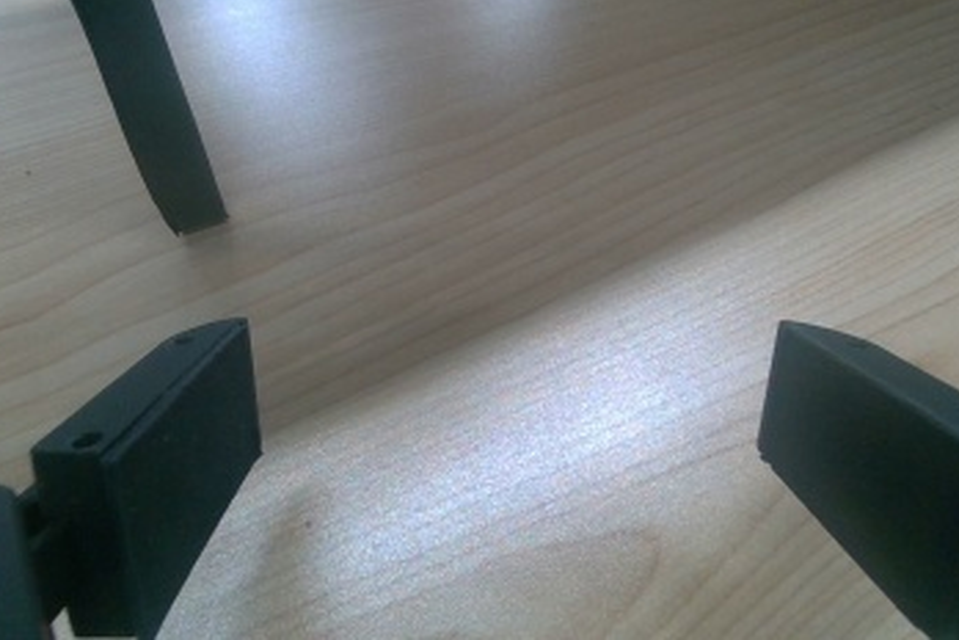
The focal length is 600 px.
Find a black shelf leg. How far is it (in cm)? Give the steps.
Position in the image: (155, 114)
Endpoints: (117, 110), (181, 84)
Apparent span = sqrt((181 - 117)**2 + (110 - 84)**2) = 69 px
True span ~ 1.4 cm
Distance = focal length * true span / apparent span = 600 * 1.4 / 69 = 12.2 cm
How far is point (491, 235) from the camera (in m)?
0.161
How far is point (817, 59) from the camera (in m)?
0.222
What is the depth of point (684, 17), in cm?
23.9
